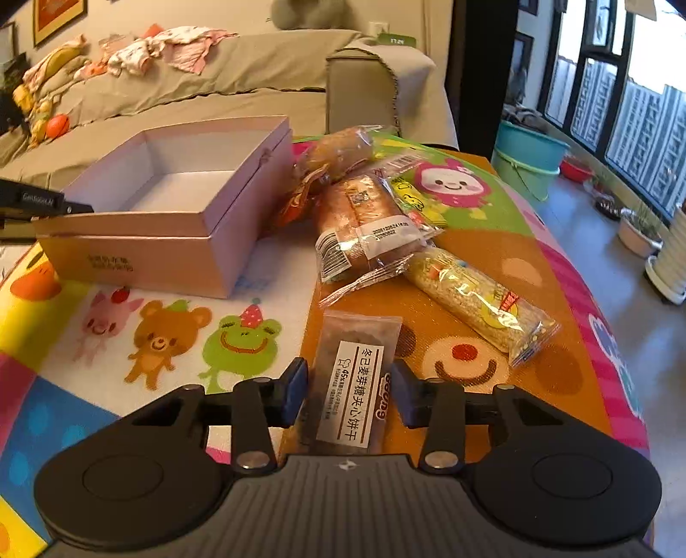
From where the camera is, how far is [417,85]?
587mm

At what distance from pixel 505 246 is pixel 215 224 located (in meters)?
0.228

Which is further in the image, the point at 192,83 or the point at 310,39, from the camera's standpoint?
the point at 192,83

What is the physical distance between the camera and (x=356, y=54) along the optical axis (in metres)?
0.576

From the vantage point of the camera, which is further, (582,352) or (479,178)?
(479,178)

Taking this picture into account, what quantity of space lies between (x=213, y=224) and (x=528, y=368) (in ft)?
0.681

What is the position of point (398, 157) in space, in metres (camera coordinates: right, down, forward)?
(0.052, -0.134, 0.304)

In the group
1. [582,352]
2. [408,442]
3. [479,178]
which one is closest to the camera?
[408,442]

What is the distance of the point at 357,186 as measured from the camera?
0.238 meters

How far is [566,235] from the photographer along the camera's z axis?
1.362m

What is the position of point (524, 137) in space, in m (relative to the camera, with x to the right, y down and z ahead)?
(0.723, -0.618, 1.051)

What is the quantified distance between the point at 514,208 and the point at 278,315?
0.271m

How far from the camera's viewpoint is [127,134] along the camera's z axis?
0.815m

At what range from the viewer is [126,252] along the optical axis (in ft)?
0.595

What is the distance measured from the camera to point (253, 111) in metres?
0.852

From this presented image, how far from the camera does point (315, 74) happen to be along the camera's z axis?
108.5 cm

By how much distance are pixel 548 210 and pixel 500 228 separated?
1.650 meters

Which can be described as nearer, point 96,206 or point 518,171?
point 96,206

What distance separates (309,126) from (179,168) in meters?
0.502

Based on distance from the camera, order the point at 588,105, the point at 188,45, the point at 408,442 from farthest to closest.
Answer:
the point at 588,105
the point at 188,45
the point at 408,442

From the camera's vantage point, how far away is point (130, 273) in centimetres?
19.7

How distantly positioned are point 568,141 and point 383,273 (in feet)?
10.747

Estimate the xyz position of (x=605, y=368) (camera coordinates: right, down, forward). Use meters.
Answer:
(0.186, 0.057, 0.169)
